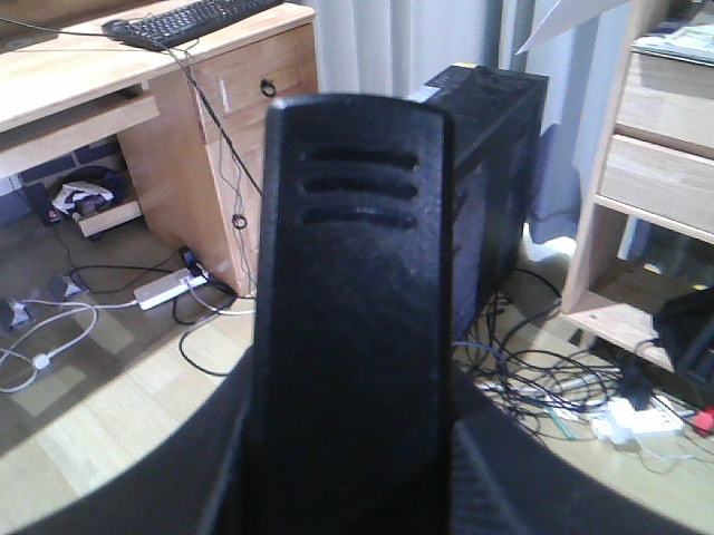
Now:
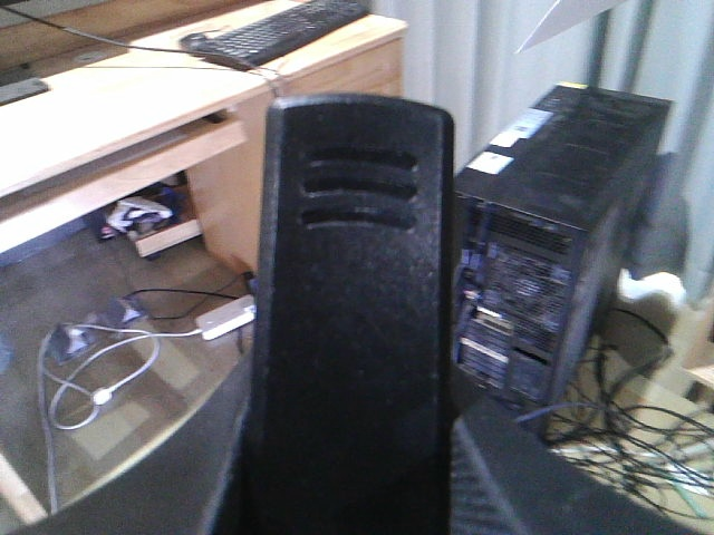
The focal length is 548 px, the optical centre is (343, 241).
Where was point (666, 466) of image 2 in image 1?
[544, 398]
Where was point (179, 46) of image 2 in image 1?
[101, 30]
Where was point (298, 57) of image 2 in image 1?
[209, 39]
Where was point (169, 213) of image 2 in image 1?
[110, 195]
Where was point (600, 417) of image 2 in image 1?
[492, 360]
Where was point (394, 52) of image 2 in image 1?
[305, 36]
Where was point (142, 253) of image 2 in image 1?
[85, 234]
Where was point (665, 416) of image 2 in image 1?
[549, 357]
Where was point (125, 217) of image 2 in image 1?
[68, 200]
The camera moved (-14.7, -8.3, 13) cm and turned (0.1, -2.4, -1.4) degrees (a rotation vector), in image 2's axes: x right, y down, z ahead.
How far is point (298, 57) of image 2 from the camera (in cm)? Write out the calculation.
Match in image 1: (209, 39)
Lens distortion: small
Corrected for the turn = (209, 39) rotated by (-0.1, 2.4, 1.4) degrees = (238, 39)
Shift in x = 238 - 298 = -60 px
Pixels from centre = 238 - 343 = -105 px
Depth = (focal length * move right - pixels from centre * move ahead) / shift = (548 * (-14.7) - (-105) * 13) / (-60) = (-8055.6 - (-1365)) / (-60) = -6690.6 / (-60) = 111.5 cm
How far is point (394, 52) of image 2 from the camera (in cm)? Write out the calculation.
Match in image 1: (305, 36)
Lens distortion: small
Corrected for the turn = (305, 36) rotated by (-0.1, 2.4, 1.4) degrees = (333, 37)
Shift in x = 333 - 394 = -61 px
Pixels from centre = 333 - 343 = -10 px
Depth = (focal length * move right - pixels from centre * move ahead) / shift = (548 * (-14.7) - (-10) * 13) / (-61) = (-8055.6 - (-130)) / (-61) = -7925.6 / (-61) = 129.9 cm
